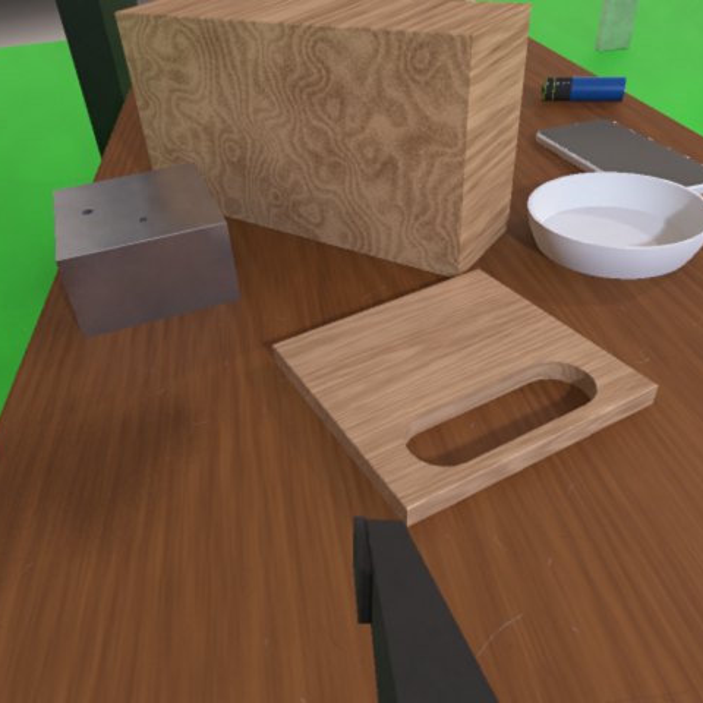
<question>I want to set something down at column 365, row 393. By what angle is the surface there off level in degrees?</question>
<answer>0</answer>
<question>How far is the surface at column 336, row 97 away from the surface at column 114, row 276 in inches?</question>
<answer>6.2</answer>
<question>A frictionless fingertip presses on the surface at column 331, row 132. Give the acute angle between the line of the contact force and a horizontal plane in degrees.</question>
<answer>0</answer>
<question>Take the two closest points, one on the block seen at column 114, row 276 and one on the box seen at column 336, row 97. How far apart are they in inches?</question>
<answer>0.9</answer>
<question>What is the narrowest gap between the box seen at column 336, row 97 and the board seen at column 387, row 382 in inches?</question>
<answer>0.4</answer>
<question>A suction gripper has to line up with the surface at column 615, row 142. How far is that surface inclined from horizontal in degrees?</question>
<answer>0</answer>
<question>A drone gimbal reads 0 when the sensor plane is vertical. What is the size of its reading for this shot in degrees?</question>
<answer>38</answer>
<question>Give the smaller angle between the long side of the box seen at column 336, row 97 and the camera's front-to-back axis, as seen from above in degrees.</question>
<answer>54</answer>
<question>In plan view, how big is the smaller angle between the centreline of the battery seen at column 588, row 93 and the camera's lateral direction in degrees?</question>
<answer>14</answer>
